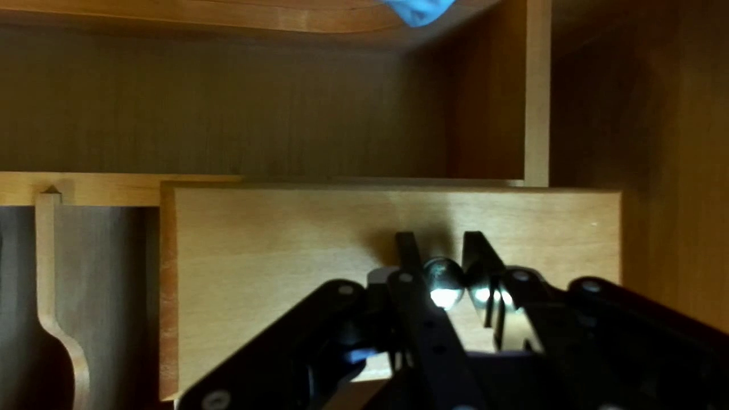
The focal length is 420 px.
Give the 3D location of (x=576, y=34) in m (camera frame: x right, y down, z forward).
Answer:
(0.175, -0.146, 0.352)

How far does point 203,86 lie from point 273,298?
0.923 ft

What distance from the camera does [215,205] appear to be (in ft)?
0.52

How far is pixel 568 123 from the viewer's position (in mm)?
381

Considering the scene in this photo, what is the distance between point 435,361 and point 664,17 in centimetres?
31.2

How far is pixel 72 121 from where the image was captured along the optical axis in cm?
35.7

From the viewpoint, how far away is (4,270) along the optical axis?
27.8 centimetres

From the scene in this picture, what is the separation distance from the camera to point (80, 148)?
35.7 centimetres

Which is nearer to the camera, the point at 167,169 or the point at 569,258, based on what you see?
the point at 569,258

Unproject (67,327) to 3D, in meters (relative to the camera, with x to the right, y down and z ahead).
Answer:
(-0.166, 0.066, 0.231)

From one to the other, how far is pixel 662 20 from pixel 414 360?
1.026 ft

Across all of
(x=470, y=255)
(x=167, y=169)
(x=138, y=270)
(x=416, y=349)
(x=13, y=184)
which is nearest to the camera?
(x=416, y=349)

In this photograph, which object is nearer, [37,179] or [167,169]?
[37,179]

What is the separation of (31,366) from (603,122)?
47.0 centimetres

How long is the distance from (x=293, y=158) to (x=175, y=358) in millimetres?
253

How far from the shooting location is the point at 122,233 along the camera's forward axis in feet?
0.99

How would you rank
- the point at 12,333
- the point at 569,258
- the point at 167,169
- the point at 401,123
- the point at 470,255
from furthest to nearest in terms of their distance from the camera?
the point at 401,123 → the point at 167,169 → the point at 12,333 → the point at 569,258 → the point at 470,255

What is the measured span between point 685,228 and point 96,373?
377mm

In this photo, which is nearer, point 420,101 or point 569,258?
point 569,258

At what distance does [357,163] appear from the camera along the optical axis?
0.40 m

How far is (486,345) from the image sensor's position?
188 mm

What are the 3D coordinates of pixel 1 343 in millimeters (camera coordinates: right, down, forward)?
(-240, 89, 274)

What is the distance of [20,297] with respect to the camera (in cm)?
29.2
